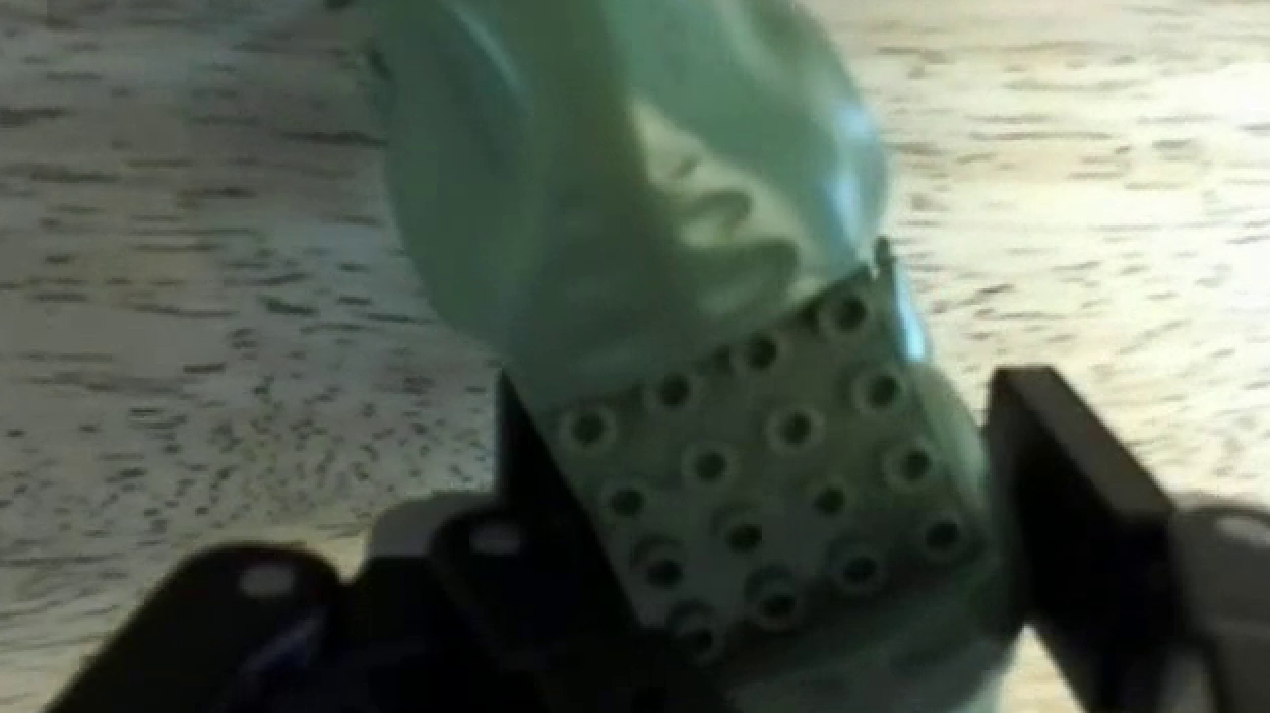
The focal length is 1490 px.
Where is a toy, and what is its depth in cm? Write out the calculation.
Position in the image: (632, 145)
Endpoints: (429, 295), (853, 83)
Span in pixels = sqrt((853 - 429)**2 + (295 - 83)**2) = 474 px
Physical span ~ 4.1 cm
Distance = focal length * physical span / span in pixels = 1490 * 4.1 / 474 = 12.9 cm
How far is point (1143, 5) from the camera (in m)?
0.191
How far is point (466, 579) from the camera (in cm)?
11.9
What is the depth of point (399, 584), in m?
0.126
